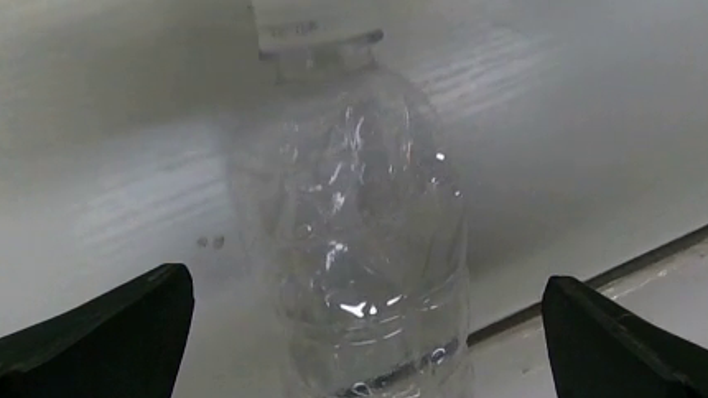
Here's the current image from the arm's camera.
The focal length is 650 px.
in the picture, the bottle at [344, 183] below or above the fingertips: above
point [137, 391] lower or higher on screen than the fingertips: lower
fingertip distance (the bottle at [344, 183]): 7.1cm
